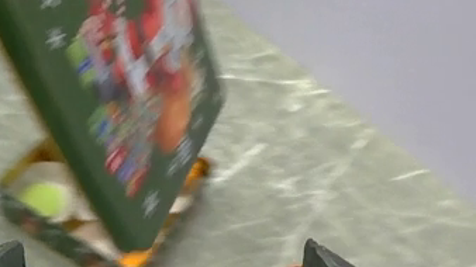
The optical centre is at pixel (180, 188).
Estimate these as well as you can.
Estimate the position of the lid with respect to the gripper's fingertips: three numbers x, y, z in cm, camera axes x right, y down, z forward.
(-3.8, -10.5, 11.5)

